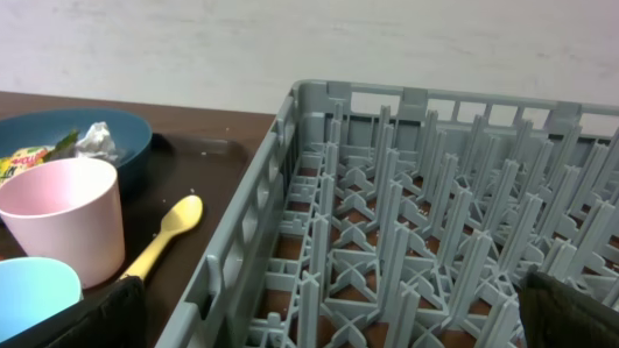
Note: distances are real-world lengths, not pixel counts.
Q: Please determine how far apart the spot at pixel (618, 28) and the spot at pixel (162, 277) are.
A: Looks like 64.7 cm.
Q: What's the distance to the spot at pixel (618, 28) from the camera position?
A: Estimated at 50.0 cm.
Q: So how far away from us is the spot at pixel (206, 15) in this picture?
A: Roughly 56.1 cm from the viewpoint.
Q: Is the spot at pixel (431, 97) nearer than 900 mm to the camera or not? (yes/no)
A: yes
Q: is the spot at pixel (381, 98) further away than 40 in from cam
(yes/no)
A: no
